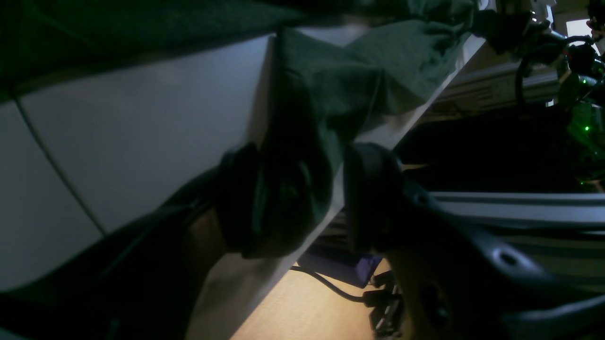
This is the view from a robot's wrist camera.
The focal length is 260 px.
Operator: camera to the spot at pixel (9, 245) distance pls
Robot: Approximately 6.1 centimeters.
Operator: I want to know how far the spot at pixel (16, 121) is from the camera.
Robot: Approximately 6.1 centimeters.
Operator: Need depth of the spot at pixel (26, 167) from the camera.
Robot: Approximately 6.3 centimeters.
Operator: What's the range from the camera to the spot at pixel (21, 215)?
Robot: Approximately 6.3 centimeters.
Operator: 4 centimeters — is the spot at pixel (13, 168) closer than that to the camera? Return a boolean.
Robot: False
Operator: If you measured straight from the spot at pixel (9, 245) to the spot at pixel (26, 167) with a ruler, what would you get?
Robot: Approximately 1.9 centimeters.
